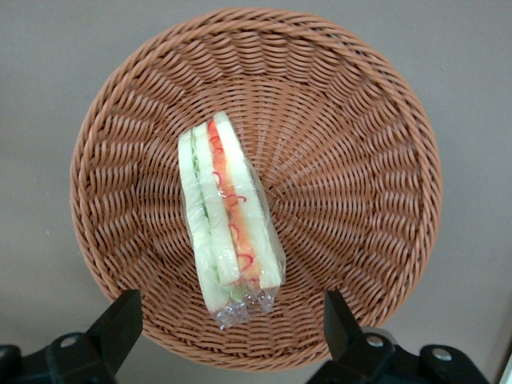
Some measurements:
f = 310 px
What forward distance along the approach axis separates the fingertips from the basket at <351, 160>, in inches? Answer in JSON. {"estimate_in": 4.9}
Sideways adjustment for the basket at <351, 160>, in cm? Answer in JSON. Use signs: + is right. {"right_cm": 9.6}
